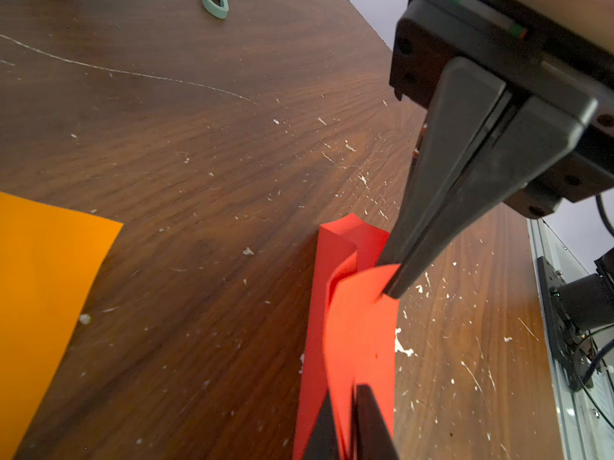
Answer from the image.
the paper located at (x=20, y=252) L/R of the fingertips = left
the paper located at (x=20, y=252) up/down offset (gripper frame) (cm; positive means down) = -3.3
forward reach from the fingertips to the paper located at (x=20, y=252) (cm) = 2.9
